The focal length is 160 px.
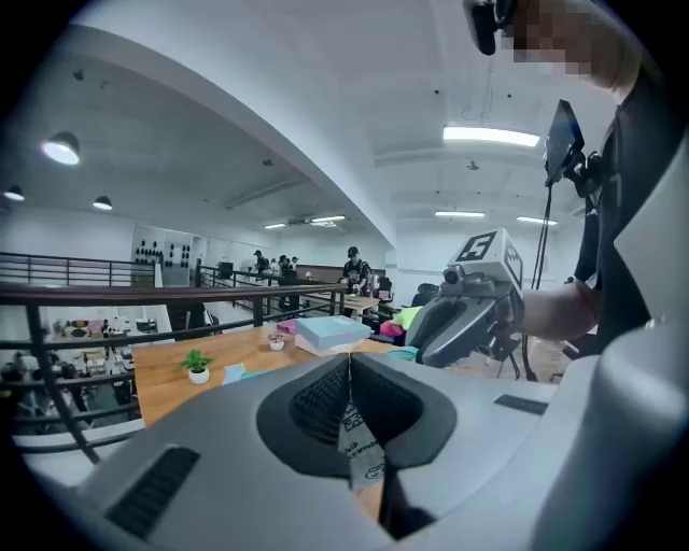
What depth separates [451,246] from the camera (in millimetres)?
4623

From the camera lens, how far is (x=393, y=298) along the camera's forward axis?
17.528 ft

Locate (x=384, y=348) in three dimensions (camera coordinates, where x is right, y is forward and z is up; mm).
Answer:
(214, 840, -409)

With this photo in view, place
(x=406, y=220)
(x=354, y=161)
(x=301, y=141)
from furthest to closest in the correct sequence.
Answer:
(x=406, y=220)
(x=354, y=161)
(x=301, y=141)

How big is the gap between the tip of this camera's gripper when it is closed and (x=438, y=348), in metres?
0.077

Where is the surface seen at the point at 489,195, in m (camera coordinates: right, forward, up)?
(3.770, 3.207, 2.084)

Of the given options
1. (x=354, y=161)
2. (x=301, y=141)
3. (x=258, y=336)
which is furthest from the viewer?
(x=354, y=161)

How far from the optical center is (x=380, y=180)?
130.89 inches

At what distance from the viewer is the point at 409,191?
3876 mm

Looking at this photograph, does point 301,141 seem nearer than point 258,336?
No

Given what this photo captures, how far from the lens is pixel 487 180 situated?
2722mm

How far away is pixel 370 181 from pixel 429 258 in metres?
3.285

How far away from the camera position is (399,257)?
5.269m

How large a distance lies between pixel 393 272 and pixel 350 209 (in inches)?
134.77

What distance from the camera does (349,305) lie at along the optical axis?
2.215 metres

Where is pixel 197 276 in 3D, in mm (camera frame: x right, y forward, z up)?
(-4858, 4238, -60)

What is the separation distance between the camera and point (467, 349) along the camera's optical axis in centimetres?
12.8

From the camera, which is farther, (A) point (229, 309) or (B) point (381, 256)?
(B) point (381, 256)

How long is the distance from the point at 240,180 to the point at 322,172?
345.2 cm

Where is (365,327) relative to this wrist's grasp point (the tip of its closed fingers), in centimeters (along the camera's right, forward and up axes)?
(9.3, 71.2, -22.6)

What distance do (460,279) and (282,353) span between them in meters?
0.732

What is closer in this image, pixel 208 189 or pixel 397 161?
pixel 397 161

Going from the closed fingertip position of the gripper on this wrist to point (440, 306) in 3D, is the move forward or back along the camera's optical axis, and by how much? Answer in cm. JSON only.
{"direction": "forward", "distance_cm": 7.7}

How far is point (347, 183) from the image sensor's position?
6.469 ft

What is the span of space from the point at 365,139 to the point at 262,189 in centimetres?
308.8

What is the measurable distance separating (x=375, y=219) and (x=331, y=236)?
10.306ft

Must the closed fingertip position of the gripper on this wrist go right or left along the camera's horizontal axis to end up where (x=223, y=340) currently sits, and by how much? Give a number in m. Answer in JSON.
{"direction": "left", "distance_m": 0.602}
